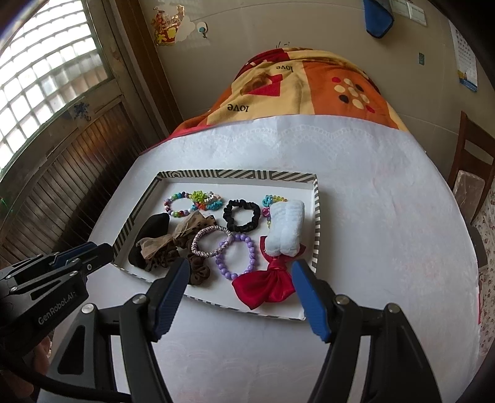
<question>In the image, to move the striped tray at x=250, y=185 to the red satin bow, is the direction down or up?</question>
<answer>Down</answer>
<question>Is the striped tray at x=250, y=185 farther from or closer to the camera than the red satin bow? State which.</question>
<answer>Farther</answer>
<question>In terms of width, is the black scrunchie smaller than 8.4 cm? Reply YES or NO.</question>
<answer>YES</answer>
